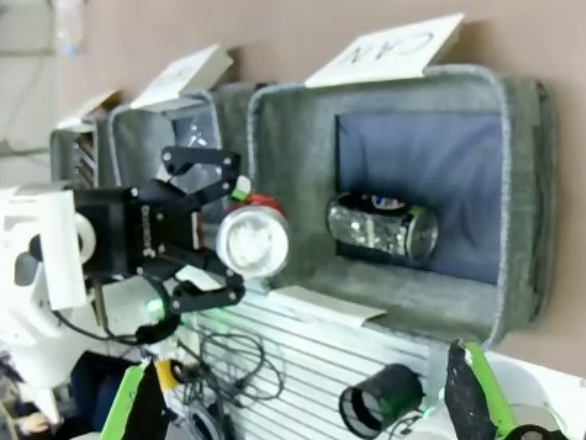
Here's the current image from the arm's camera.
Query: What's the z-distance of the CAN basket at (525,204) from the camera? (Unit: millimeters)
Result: about 367 mm
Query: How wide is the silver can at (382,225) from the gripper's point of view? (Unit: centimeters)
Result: about 5.5 cm
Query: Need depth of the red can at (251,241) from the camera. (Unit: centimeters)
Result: about 39.5 cm
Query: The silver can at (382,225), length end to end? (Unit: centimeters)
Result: about 11.9 cm
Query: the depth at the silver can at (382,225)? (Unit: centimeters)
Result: about 51.2 cm
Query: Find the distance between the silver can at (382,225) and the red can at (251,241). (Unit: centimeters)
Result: about 16.9 cm
